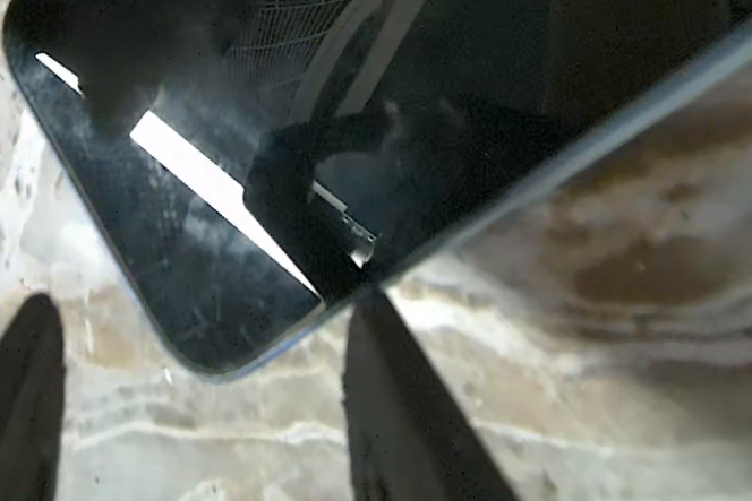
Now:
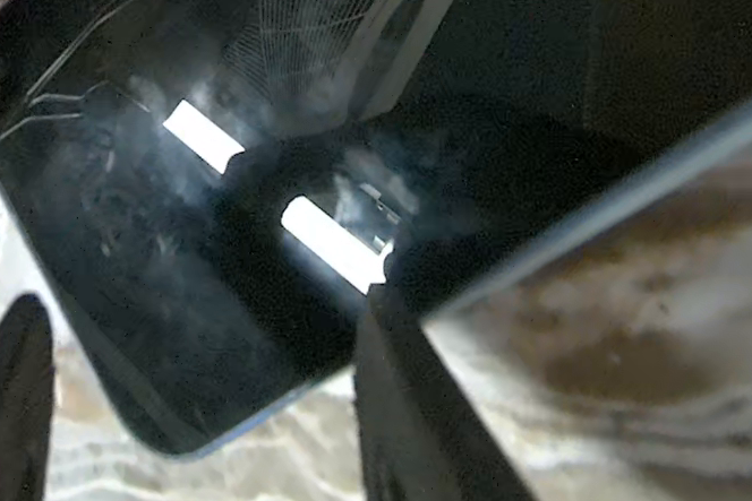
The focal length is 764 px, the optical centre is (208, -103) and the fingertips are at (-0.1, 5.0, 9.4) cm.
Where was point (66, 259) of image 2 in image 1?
[111, 196]
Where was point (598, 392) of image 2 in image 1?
[624, 299]
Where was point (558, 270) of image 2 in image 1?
[585, 186]
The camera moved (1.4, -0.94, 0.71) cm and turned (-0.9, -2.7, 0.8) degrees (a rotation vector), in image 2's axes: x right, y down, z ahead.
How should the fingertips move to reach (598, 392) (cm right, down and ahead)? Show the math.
Match in image 1: (624, 299)
Lens distortion: small
With the camera's turn undone = (624, 299) rotated by (0.9, 2.7, -0.8) degrees = (674, 288)
Shift in y = 288 − 392 = -104 px
Pixels from centre = 288 − (-103) = 391 px
Depth = (focal length × move down − pixels from centre × move ahead) ÷ shift = (764 × (-0.94) − 391 × 0.71) ÷ (-104) = (-718.16 − 277.61) ÷ (-104) = -995.77 ÷ (-104) = 9.6 cm
Right of the camera ≈ 4.9 cm
Down from the camera ≈ 5.8 cm
From the fingertips = (right, down, depth) − fingertips = (4.9, 5.8, 9.6) − (-0.1, 5.0, 9.4) = (5.0, 0.8, 0.2) cm
Between the fingers? no
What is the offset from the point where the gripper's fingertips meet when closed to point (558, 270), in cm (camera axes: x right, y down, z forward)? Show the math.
Match in image 1: (585, 186)
Lens distortion: small
With the camera's turn undone = (585, 186) rotated by (0.9, 2.7, -0.8) degrees = (633, 174)
Shift in y = 174 − 270 = -96 px
Pixels from centre = 174 − (-103) = 277 px
Depth = (focal length × move down − pixels from centre × move ahead) ÷ shift = (764 × (-0.94) − 277 × 0.71) ÷ (-96) = (-718.16 − 196.67) ÷ (-96) = -914.83 ÷ (-96) = 9.5 cm
Right of the camera ≈ 4.4 cm
Down from the camera ≈ 4.4 cm
From the fingertips = (right, down, depth) − fingertips = (4.4, 4.4, 9.5) − (-0.1, 5.0, 9.4) = (4.5, -0.6, 0.1) cm
Between the fingers? maybe
